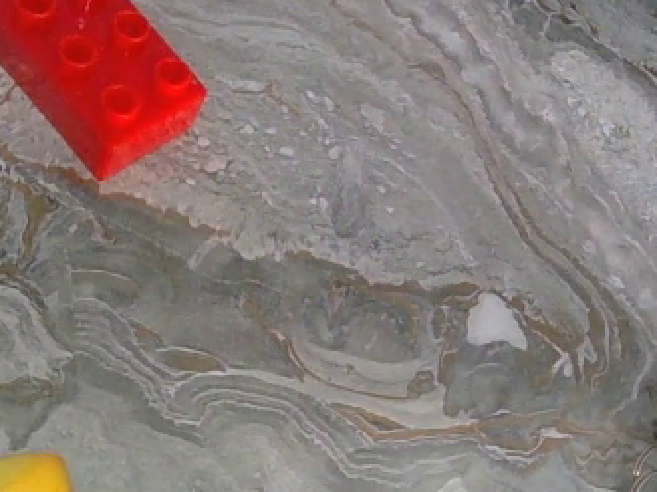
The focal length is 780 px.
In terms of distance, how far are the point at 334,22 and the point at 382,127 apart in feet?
0.132

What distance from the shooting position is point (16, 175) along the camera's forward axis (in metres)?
0.199

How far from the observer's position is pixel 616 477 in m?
0.236

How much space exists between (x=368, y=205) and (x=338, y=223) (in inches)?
0.49

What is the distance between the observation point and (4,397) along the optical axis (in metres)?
0.181

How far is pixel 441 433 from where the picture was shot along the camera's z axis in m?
0.219

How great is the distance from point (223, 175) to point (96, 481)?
85 millimetres

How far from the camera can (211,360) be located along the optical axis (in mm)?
201

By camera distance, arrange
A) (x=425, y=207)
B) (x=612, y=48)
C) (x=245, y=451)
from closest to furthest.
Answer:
(x=245, y=451)
(x=425, y=207)
(x=612, y=48)

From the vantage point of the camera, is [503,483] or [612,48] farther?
[612,48]

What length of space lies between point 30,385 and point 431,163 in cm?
13.5

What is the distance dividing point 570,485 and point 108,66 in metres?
0.174

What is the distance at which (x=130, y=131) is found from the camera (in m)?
0.194

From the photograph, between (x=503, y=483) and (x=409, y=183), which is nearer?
(x=503, y=483)

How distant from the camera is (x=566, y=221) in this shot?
0.266m

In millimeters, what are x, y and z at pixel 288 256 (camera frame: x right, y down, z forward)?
(-11, 3, 220)

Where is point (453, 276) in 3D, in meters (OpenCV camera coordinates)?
(0.039, 0.009, 0.239)

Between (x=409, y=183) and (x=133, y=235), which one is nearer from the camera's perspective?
(x=133, y=235)

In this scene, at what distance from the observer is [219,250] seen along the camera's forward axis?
0.213 m

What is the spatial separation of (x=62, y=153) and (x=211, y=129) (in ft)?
0.134

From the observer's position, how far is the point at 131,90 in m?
0.193

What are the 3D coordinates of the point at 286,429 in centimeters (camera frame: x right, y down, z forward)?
(-1.0, 4.6, 20.3)

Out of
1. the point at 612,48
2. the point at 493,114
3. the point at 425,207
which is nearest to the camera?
the point at 425,207
